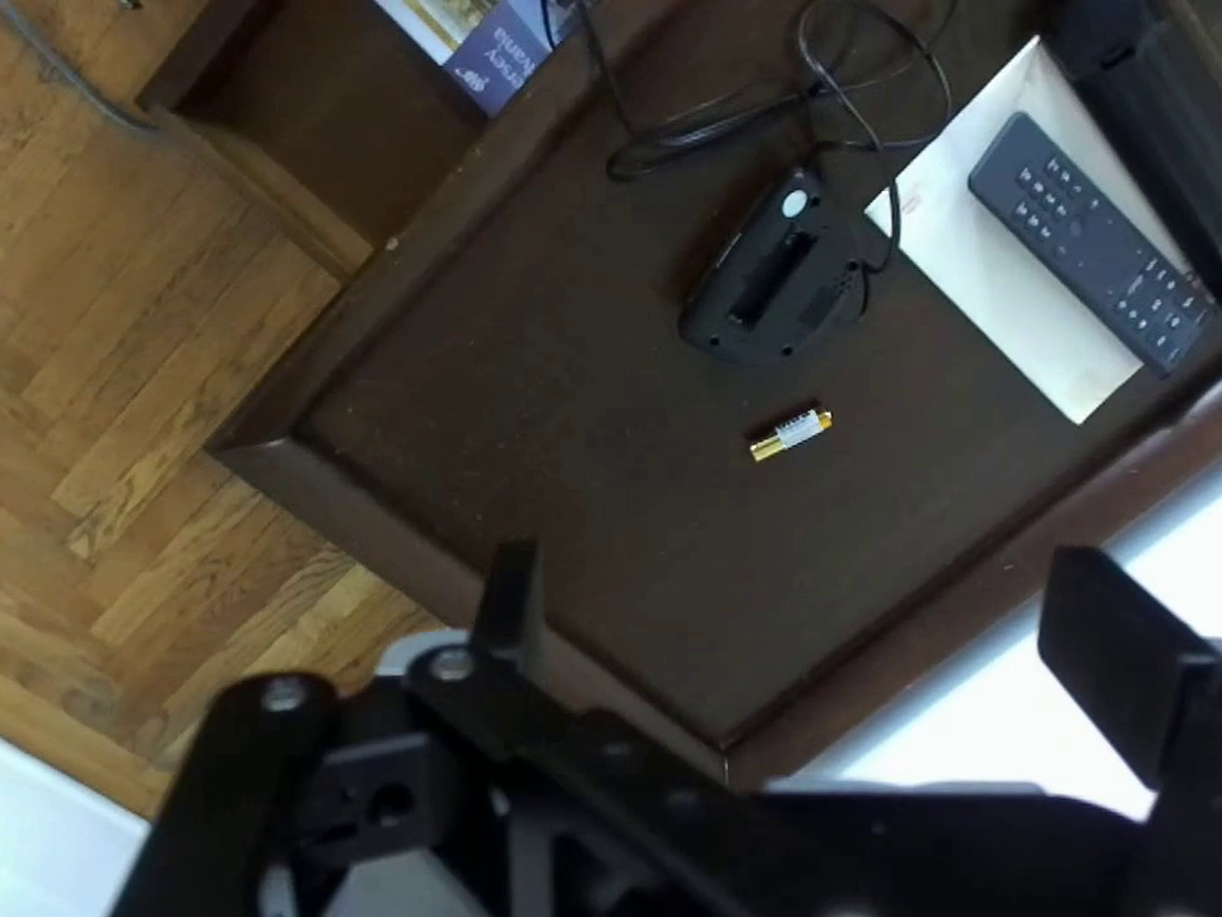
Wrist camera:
Is the breadth of the remote smaller than 9 cm? Reply YES or NO.

YES.

depth of the remote
(Unit: centimeters)

47.2 cm.

